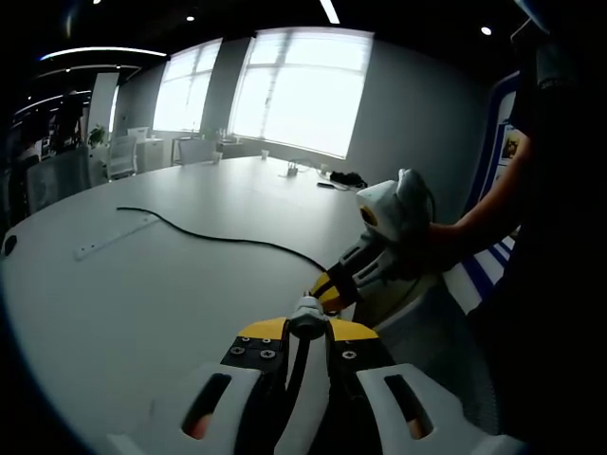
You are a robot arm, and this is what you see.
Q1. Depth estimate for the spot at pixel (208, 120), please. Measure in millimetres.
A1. 2779 mm.

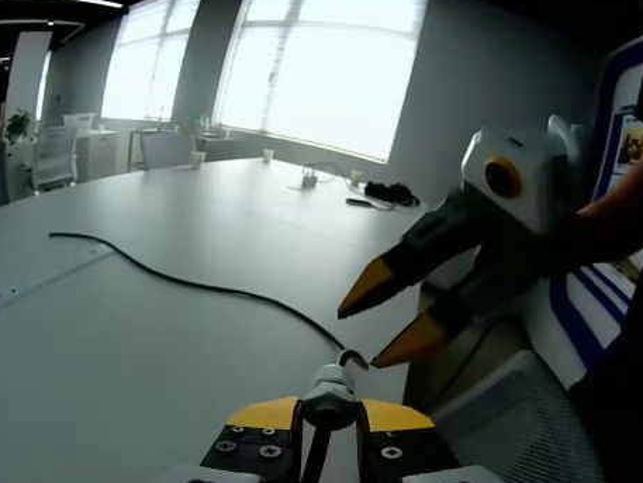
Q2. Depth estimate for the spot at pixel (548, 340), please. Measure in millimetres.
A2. 1575 mm.

